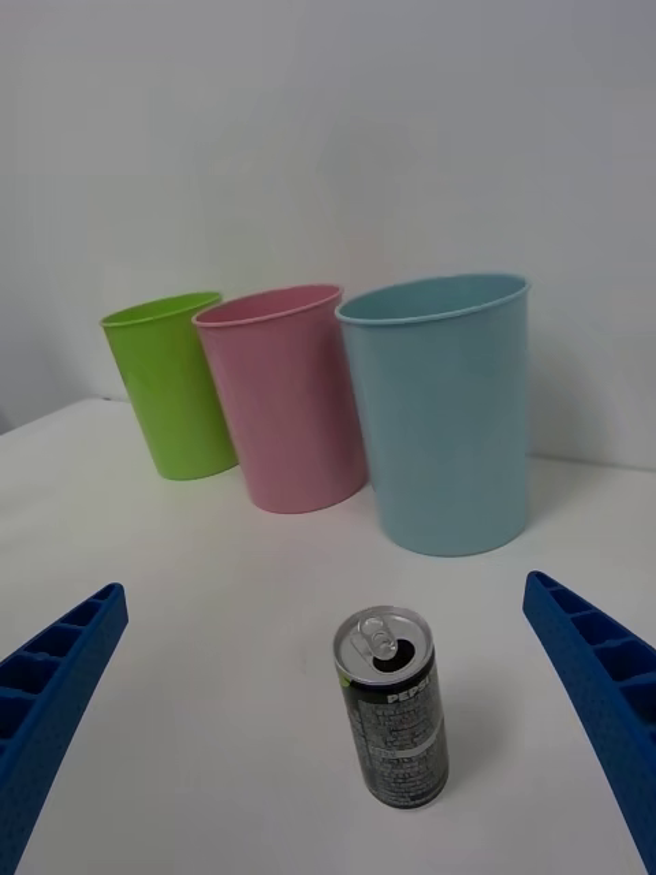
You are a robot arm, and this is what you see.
Can I get the width of the can?
A) 0.049 m B) 0.086 m C) 0.151 m
A
Range to the can?
A) 0.120 m B) 0.262 m
B
Figure out the length of the can.
A) 0.113 m B) 0.064 m
A
